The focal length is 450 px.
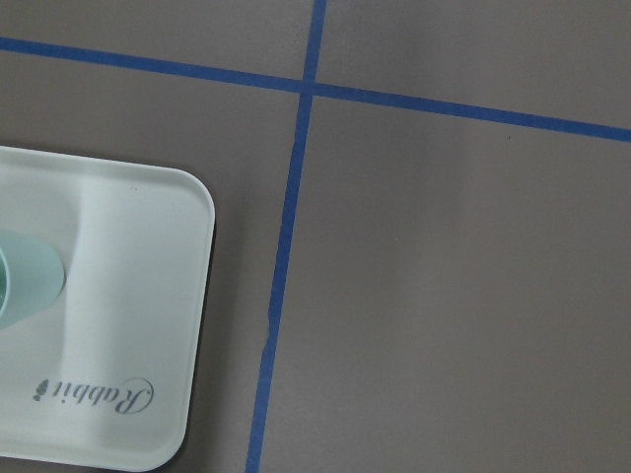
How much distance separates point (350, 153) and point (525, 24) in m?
0.18

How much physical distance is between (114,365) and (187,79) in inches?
8.92

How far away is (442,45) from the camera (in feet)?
1.19

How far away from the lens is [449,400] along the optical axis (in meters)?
0.35

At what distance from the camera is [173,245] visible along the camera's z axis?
1.144ft

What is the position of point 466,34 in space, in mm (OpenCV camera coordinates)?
(121, -161, 365)

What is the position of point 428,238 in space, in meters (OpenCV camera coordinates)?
(0.089, 0.003, 0.358)

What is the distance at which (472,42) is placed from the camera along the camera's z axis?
365 mm

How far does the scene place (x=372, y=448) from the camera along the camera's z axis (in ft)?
1.15

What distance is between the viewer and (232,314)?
350mm

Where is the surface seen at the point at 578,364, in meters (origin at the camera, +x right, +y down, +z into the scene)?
(0.208, 0.102, 0.359)

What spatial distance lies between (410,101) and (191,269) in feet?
0.71

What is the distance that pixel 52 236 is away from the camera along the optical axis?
13.61 inches

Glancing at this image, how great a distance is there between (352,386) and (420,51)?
27.0cm

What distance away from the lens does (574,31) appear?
1.208ft

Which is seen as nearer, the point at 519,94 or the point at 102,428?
the point at 102,428

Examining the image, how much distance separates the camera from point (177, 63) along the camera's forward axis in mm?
355

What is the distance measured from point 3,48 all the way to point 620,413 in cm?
56.2

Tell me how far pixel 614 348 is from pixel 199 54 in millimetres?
402

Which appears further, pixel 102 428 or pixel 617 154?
pixel 617 154
